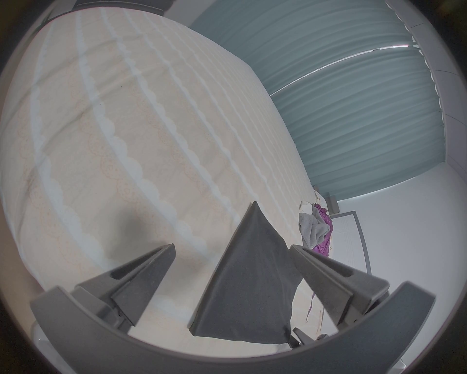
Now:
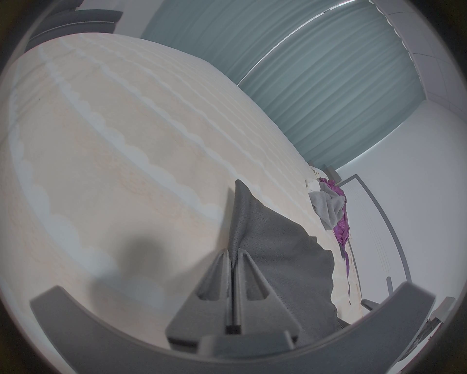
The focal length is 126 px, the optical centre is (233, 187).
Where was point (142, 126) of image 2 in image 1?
[197, 137]
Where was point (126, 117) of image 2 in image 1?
[188, 127]
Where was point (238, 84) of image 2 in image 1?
[271, 95]
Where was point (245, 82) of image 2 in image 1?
[277, 95]
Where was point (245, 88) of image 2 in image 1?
[276, 101]
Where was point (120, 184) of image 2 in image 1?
[184, 173]
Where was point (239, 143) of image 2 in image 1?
[254, 159]
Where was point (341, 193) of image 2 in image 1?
[329, 223]
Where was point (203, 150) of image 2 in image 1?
[229, 161]
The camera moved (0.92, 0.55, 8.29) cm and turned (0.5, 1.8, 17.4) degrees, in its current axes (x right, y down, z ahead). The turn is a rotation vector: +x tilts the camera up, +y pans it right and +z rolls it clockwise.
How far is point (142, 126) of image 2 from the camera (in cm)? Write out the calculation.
Match in image 1: (197, 137)
Lens distortion: too large to triangulate
Depth ≈ 10.3 cm
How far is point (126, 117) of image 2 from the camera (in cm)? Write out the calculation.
Match in image 1: (188, 127)
Lens distortion: too large to triangulate
Depth ≈ 9.2 cm
